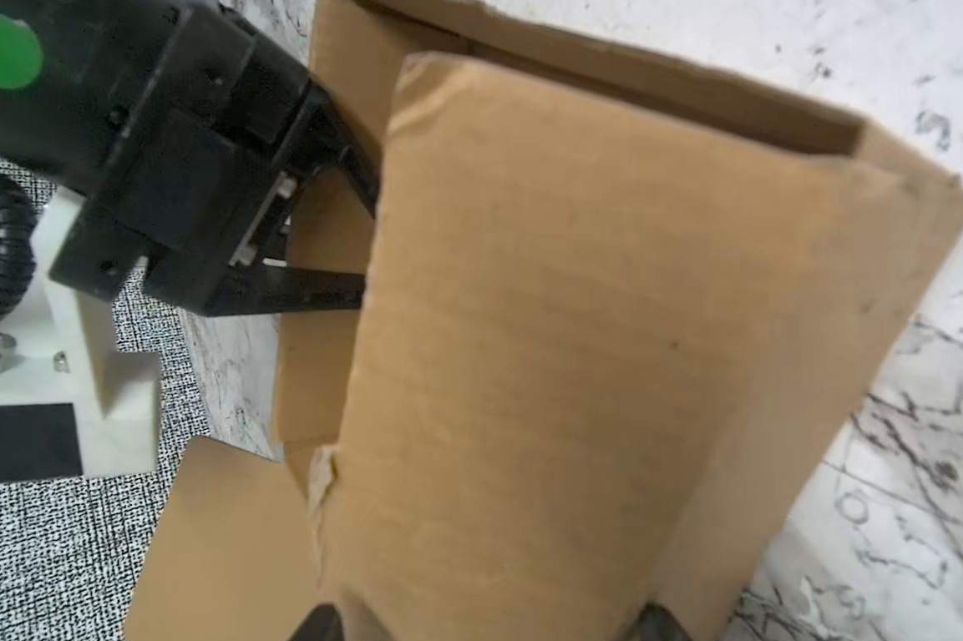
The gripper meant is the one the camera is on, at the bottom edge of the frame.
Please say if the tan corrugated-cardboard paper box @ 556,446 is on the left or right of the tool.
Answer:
Easy: right.
